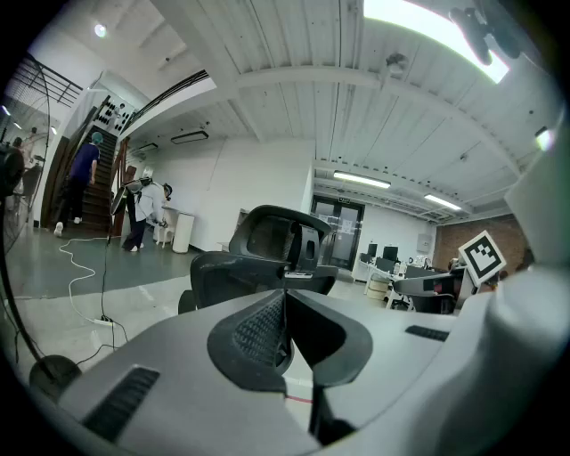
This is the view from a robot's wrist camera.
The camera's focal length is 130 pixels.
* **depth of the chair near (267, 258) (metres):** 0.4
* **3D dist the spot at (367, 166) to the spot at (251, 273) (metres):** 3.1
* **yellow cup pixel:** No yellow cup in view.
